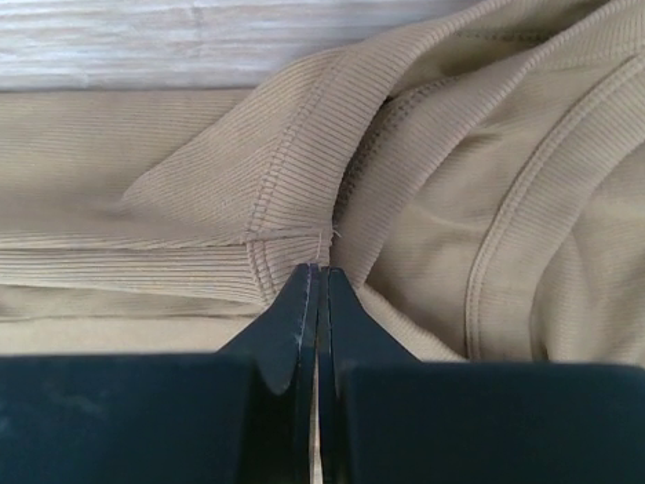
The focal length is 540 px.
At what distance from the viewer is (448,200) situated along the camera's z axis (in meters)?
0.186

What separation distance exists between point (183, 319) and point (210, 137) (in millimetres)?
79

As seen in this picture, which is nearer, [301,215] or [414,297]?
[301,215]

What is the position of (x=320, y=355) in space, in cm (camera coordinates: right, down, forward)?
(0.0, 1.8, 8.9)

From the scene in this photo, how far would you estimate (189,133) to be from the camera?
7.84 inches

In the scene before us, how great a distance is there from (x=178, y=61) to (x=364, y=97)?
8.1 centimetres

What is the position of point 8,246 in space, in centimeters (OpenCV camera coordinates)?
(-12.0, 0.2, 20.7)

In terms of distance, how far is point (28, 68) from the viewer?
0.212m

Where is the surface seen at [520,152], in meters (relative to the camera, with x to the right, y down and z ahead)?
(0.066, -0.030, 0.177)

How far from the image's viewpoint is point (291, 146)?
16.7 centimetres

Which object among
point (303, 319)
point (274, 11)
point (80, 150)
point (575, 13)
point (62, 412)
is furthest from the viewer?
point (80, 150)

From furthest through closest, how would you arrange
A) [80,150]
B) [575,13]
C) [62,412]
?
[80,150]
[575,13]
[62,412]

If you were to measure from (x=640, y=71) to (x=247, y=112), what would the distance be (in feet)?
0.405

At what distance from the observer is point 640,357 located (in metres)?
0.189

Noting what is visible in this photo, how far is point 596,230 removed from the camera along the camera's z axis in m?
0.180

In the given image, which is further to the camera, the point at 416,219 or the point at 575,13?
the point at 416,219

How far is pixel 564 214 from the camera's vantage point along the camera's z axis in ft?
0.576

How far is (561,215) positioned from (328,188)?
0.078m

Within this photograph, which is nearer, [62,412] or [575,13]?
[62,412]

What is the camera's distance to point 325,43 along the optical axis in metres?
0.184

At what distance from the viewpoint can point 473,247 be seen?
189 millimetres

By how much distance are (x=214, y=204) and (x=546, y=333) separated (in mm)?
125

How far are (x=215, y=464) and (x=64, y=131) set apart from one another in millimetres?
208
